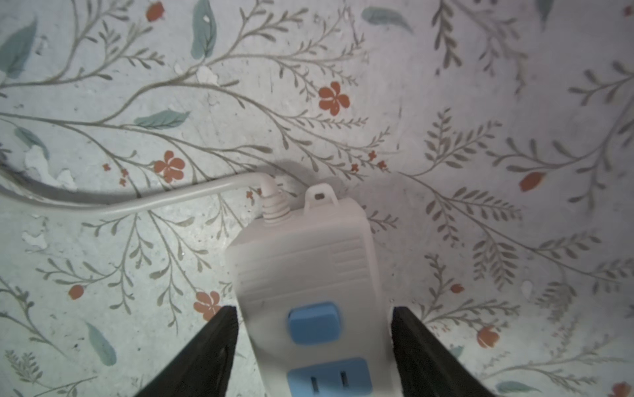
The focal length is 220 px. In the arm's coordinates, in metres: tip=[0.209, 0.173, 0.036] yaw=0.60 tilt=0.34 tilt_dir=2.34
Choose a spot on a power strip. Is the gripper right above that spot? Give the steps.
Power strip: at (305, 267)
Where the gripper would land: (316, 321)
Gap right in the image: about -0.004 m
Gap up in the image: about 0.028 m
Image right, in the arm's axes = (cos(yaw), sin(yaw)) = (cos(0.60), sin(0.60)) = (0.825, 0.565)
Image up, in the arm's axes = (-sin(yaw), cos(yaw)) = (-0.565, 0.825)
Move = gap right * image right + gap up * image up = -0.004 * (0.825, 0.565) + 0.028 * (-0.565, 0.825) = (-0.019, 0.021) m
Goal = tip + move = (0.209, 0.173) + (-0.019, 0.021) = (0.190, 0.194) m
Length of the move = sqrt((-0.019)^2 + 0.021^2) = 0.028 m
Lined up (within 0.02 m)? 0.028 >= 0.02, so no
